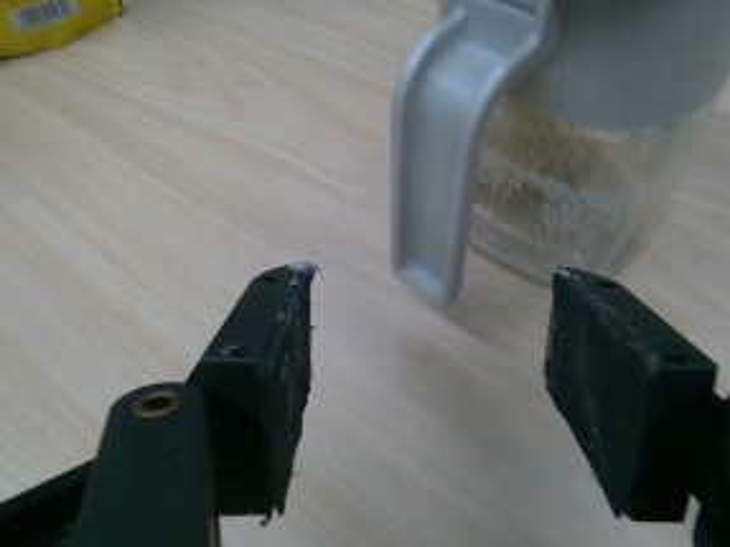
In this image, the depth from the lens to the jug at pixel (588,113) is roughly 125 mm.
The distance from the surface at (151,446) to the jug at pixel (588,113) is 113 mm.
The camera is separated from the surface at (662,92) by 119 mm.
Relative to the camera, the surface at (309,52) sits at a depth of 280 mm.
